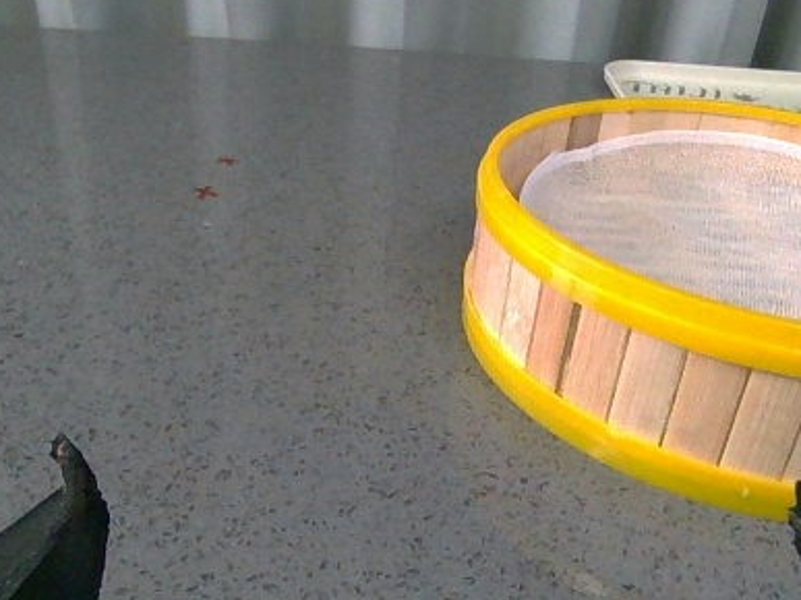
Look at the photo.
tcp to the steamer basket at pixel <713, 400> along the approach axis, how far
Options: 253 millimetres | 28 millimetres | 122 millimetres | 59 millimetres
122 millimetres
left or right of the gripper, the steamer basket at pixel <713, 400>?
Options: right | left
right
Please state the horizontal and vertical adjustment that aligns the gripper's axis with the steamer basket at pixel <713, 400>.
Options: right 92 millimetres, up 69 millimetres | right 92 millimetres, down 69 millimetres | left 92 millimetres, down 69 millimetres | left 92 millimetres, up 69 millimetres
right 92 millimetres, down 69 millimetres
